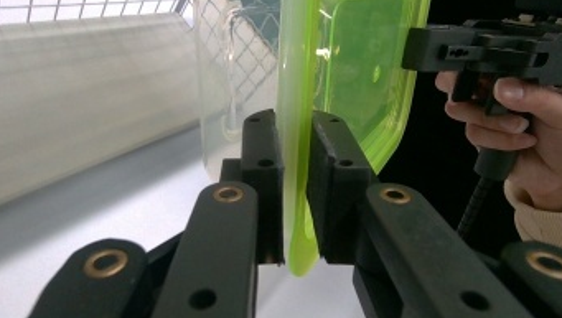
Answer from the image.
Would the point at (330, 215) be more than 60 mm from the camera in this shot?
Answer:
yes
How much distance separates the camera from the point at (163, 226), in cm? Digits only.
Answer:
31.6
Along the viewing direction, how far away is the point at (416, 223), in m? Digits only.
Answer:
0.069
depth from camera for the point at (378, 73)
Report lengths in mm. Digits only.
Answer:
203
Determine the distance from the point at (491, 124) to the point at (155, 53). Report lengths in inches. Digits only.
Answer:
13.3
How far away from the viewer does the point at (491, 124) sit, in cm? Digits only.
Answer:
24.9
